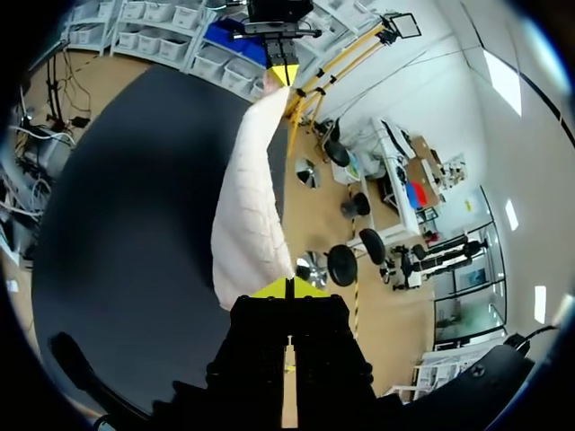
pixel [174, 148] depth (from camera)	0.44 m.
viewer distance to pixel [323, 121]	2.16 m.
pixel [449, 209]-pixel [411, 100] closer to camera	Pixel [411, 100].
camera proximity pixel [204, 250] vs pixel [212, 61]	Pixel [204, 250].
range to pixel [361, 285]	1.80 m.
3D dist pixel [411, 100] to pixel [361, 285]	2.24 m.
